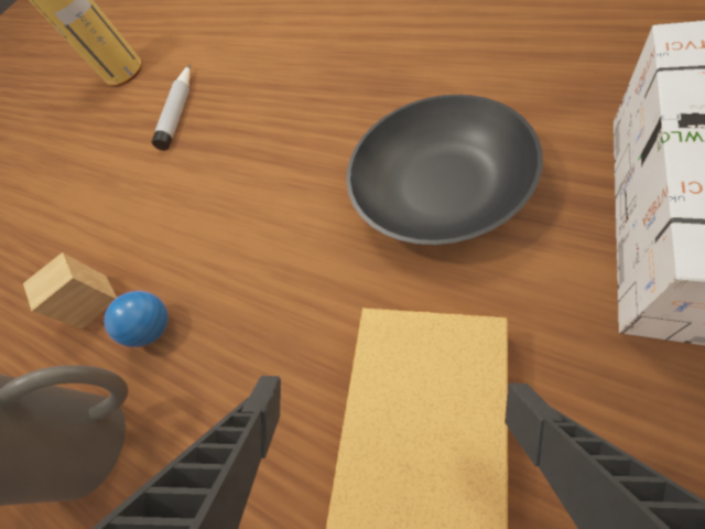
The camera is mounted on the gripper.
1. Along the line the hand is pointing, how far ahead of the fingertips does the box at [424, 424] lie?
2.4 inches.
2. lateral delta fingertips to the box at [424, 424]
0.9 inches to the right.
3. lateral delta fingertips to the marker
8.1 inches to the left.
4. Quick one: fingertip distance to the block at [69, 292]?
11.1 inches.
5. Quick one: gripper-relative move to the mug, all three components?
7.2 inches to the left / 2.5 inches down / 3.3 inches forward.
6. How far do I need to slide sideways to line up with the bowl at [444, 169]?
2.2 inches to the right.
7. Does the ball lie on the left-hand or right-hand side of the gripper?
Left.
8. Is pixel [575, 173] to the gripper's left or to its right?
Right.
